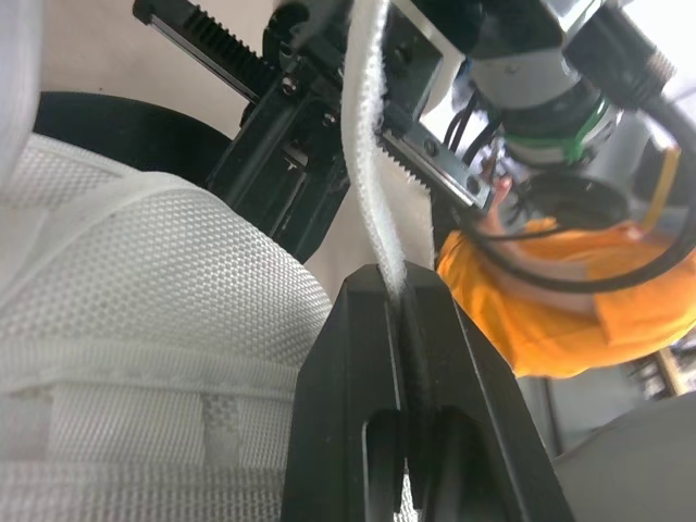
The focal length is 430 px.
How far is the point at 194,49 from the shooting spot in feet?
0.401

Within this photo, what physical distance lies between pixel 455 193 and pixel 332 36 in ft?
0.189

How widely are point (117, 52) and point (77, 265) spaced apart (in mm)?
110

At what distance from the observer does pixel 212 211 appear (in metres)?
0.090

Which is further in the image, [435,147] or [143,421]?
[435,147]

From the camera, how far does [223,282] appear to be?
0.083 m

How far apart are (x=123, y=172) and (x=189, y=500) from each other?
60mm

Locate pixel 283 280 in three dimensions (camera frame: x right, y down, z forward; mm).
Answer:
(-15, 5, 94)

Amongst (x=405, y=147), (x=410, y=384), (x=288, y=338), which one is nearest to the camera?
(x=410, y=384)

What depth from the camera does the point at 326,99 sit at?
4.67 inches

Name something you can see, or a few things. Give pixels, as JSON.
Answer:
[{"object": "white strap", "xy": [373, 163]}]

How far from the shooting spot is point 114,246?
0.074 meters

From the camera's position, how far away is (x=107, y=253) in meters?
0.072

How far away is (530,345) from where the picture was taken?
763mm

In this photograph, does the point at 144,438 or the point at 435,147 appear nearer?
the point at 144,438

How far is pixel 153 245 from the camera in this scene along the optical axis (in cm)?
7.8

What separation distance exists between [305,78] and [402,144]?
0.109 feet

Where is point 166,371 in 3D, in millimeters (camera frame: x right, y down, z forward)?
(-30, 19, 70)
